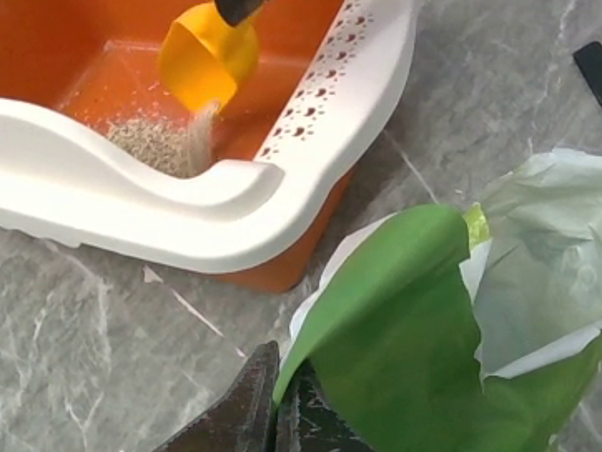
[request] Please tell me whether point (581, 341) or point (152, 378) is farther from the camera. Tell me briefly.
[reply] Point (152, 378).
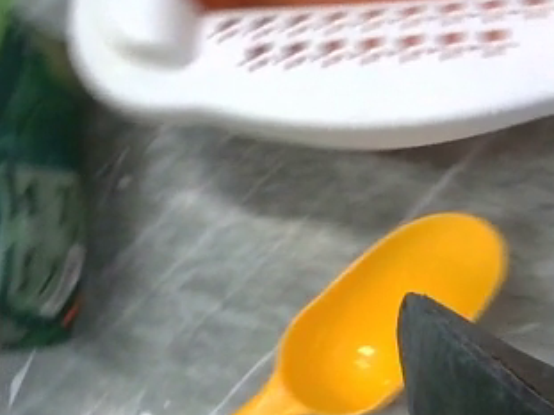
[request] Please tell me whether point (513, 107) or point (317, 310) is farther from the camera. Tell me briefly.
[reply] Point (317, 310).
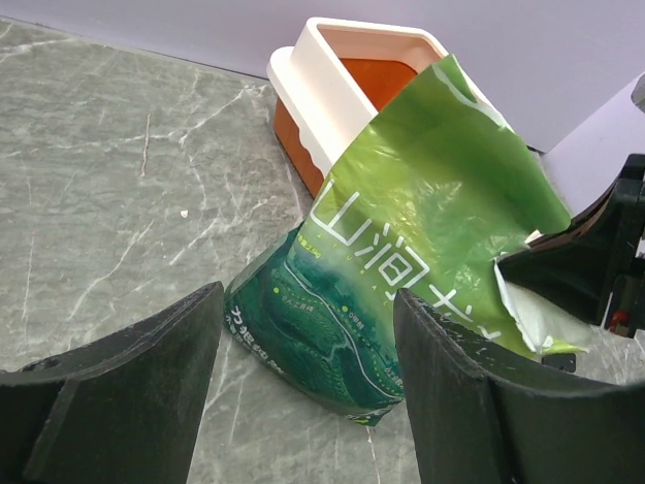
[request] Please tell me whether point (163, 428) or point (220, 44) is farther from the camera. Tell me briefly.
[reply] Point (220, 44).
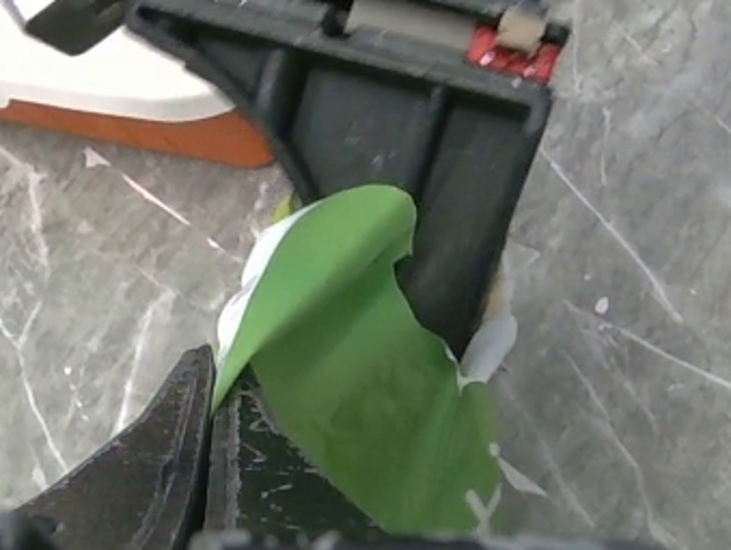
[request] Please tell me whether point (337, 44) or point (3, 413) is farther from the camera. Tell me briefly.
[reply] Point (3, 413).
